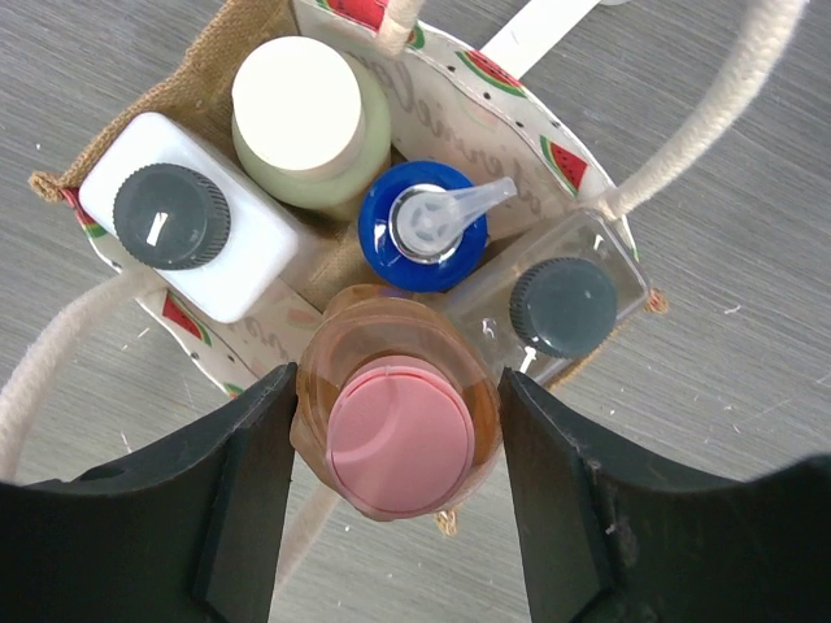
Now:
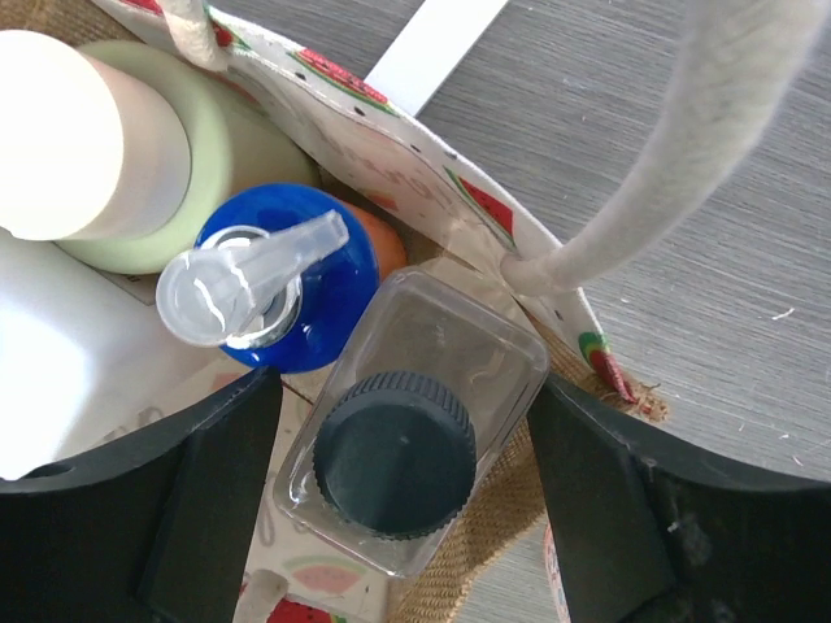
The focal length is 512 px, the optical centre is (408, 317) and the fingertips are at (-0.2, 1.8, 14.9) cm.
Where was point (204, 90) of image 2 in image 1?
[375, 85]
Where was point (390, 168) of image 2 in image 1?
[477, 147]
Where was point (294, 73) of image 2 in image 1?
[446, 66]
